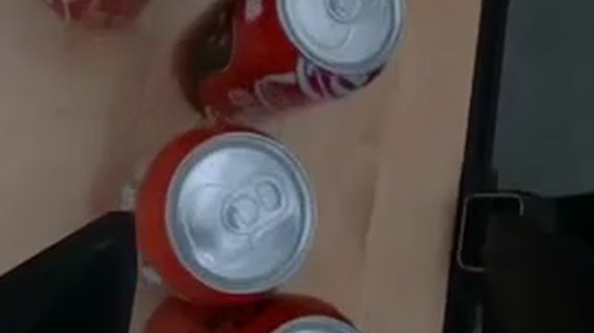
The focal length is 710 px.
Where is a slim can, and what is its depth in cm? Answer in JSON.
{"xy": [220, 199], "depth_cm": 23.7}
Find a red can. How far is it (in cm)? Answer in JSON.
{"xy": [288, 44], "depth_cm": 25.6}
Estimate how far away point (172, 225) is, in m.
0.230
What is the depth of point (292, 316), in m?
0.244
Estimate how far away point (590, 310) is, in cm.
7.9
